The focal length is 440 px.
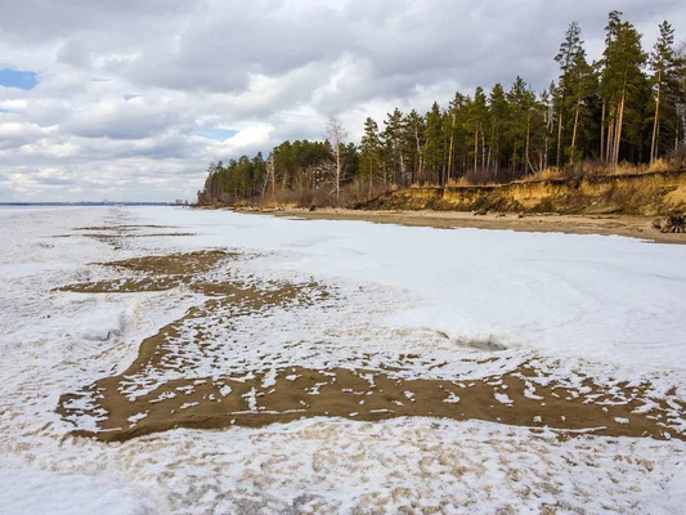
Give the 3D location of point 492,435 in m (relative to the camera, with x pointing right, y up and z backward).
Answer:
(1.20, -1.43, -3.52)

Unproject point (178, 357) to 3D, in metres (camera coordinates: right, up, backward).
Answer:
(-2.01, -1.22, -5.34)

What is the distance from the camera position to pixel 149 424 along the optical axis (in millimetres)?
3669

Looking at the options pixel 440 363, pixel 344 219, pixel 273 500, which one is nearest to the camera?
pixel 273 500

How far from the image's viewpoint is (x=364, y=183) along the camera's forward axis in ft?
233

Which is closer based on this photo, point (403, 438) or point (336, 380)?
point (403, 438)

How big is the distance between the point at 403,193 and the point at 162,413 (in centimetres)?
4767

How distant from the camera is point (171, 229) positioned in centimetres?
2725

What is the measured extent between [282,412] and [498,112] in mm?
51869

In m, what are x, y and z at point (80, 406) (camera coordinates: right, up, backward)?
(-2.41, -1.37, -4.02)

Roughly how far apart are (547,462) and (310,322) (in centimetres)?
419

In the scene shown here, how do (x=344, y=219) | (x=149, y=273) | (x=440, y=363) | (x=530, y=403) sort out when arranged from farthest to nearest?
1. (x=344, y=219)
2. (x=149, y=273)
3. (x=440, y=363)
4. (x=530, y=403)

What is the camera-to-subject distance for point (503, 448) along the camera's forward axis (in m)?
3.29

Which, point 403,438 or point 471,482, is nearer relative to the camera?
point 471,482

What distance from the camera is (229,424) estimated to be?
3727 mm

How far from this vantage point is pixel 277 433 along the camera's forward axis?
357 cm

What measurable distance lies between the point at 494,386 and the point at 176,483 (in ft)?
10.5

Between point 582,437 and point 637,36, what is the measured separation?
46777 millimetres

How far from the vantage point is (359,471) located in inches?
117

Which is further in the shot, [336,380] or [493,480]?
[336,380]

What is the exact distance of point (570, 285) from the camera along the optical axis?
8711 millimetres

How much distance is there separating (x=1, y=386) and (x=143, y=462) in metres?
2.33

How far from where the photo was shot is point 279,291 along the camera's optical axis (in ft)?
29.1
